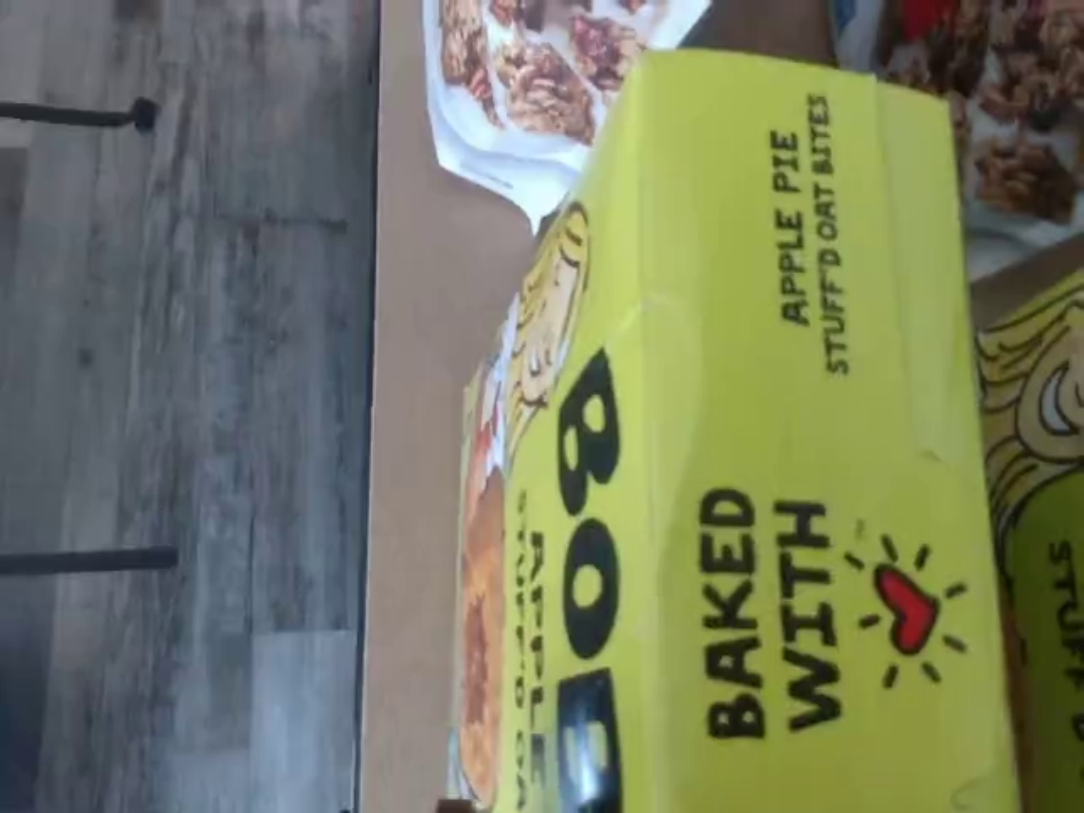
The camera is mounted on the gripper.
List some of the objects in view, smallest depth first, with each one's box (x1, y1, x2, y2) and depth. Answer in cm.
1. yellow snack box: [449, 51, 1018, 813], 12.3 cm
2. yellow snack box: [977, 271, 1084, 813], 20.8 cm
3. granola snack bag: [423, 0, 710, 229], 25.5 cm
4. granola snack bag: [833, 0, 1084, 256], 26.2 cm

